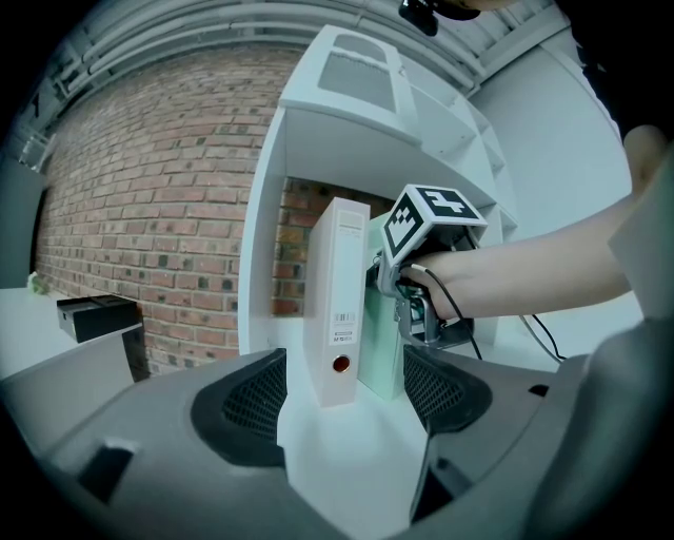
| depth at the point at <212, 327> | 0.421 meters. |
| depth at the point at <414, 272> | 0.157 meters. |
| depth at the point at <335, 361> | 0.212 meters. |
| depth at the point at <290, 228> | 0.502 meters. |
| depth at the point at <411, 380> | 0.077 meters. |
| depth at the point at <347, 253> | 0.218 meters. |
